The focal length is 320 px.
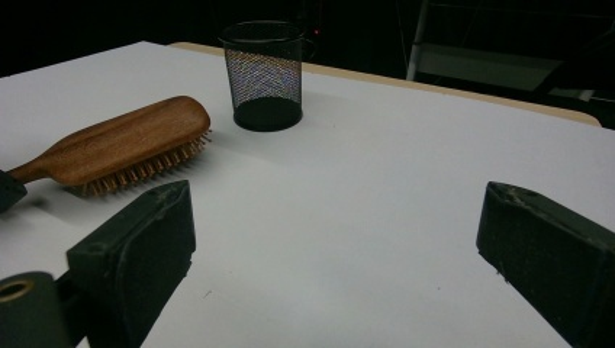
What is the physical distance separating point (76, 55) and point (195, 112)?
1352 mm

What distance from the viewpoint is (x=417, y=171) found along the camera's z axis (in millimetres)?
293

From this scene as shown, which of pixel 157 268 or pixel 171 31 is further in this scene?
pixel 171 31

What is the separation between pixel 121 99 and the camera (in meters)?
0.42

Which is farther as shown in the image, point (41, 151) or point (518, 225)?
point (41, 151)

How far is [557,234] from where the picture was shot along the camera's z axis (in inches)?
2.63

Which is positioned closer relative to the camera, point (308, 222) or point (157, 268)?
point (157, 268)

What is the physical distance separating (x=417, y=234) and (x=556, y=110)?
35.2 centimetres

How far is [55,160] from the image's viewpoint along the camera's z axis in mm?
237

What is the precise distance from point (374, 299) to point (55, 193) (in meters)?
0.27

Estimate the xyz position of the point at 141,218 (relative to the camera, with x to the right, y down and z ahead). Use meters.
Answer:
(-0.034, 0.009, 0.065)

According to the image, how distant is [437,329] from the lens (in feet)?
0.57

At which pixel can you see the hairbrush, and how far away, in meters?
(132, 141), 0.261 meters

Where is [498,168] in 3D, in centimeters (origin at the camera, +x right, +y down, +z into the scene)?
(18.2, -0.4, 29.8)

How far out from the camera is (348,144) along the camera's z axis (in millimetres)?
332

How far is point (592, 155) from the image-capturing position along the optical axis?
0.32 m

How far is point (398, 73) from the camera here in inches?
76.15

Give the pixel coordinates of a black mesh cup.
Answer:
(264, 76)

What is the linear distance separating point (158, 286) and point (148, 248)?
0.01 meters
